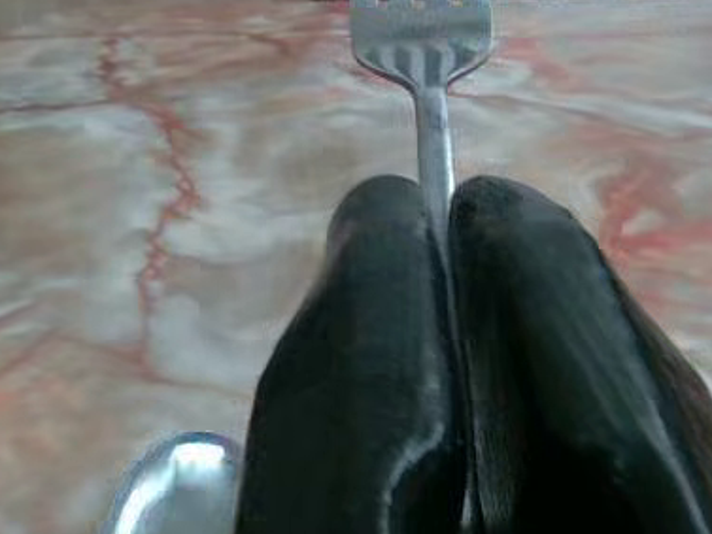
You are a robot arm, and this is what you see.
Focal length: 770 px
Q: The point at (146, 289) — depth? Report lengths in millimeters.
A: 315 mm.
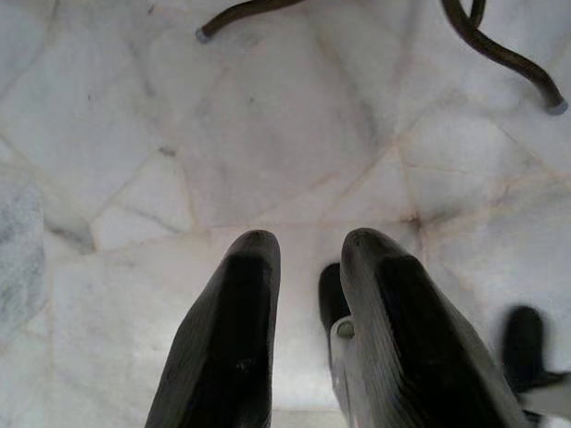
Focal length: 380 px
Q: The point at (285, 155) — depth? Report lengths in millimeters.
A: 662 mm.
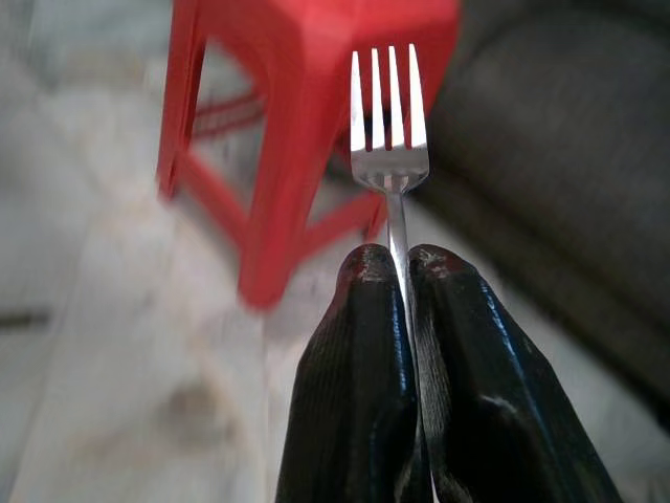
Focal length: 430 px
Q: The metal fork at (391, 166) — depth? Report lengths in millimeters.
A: 119 mm.
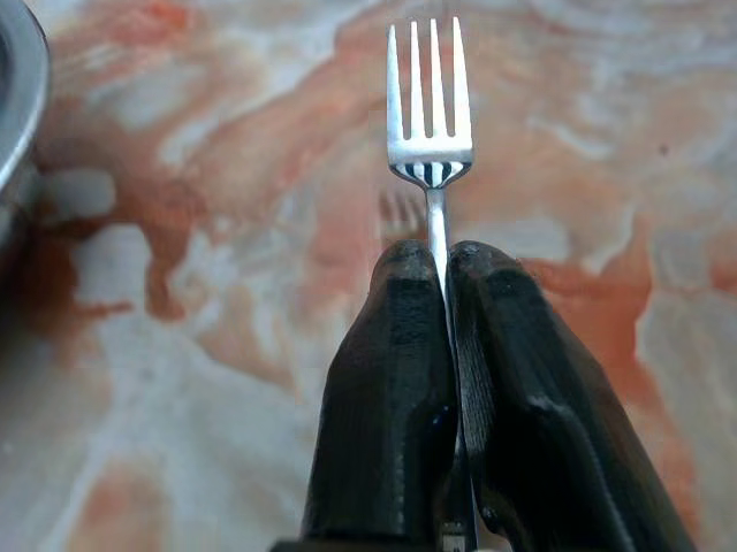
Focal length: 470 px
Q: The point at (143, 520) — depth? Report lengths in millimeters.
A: 103 mm.
